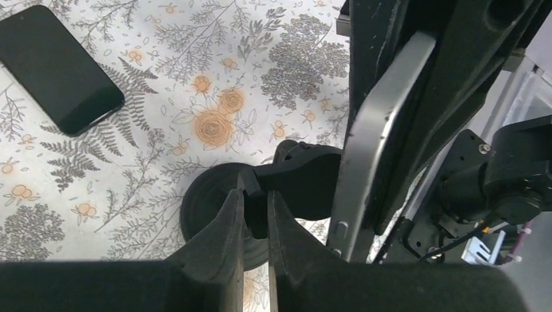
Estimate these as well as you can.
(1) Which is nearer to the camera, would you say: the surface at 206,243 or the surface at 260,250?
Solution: surface at 206,243
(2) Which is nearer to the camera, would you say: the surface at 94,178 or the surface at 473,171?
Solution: surface at 94,178
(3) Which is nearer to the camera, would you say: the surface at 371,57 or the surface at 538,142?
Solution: surface at 371,57
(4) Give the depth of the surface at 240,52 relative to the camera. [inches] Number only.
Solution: 16.8
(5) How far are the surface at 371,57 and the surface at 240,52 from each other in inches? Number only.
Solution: 13.2
